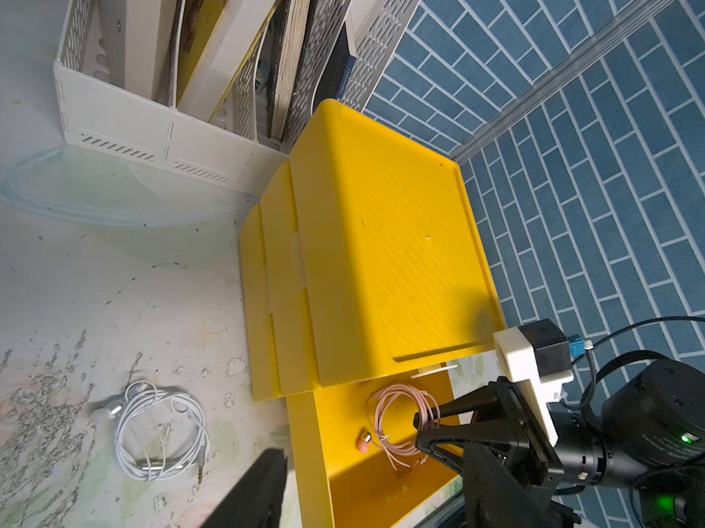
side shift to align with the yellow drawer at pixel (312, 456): left by 2.0 inches
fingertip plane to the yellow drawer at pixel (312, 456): 3.8 inches
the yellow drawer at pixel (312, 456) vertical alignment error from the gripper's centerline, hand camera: down by 5.7 inches
